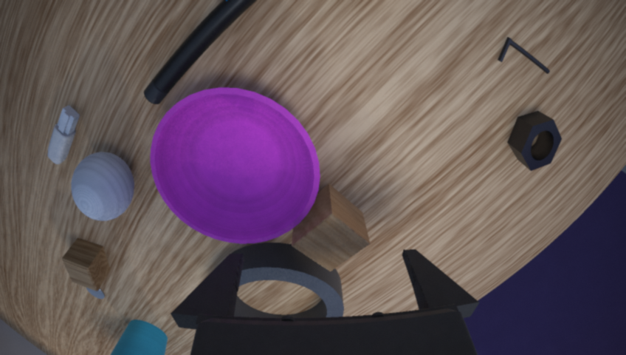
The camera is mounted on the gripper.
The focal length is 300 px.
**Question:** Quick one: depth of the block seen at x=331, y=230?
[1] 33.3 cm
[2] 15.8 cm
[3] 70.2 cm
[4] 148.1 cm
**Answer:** [2]

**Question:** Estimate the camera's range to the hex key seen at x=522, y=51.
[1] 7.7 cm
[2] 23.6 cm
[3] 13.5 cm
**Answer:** [3]

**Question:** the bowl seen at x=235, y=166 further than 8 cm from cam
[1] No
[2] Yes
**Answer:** [2]

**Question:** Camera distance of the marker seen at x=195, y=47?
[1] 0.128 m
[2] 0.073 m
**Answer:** [1]

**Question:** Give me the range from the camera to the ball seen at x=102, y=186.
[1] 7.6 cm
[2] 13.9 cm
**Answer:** [2]

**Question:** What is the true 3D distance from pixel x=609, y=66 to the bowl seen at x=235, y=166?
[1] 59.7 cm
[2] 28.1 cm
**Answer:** [2]

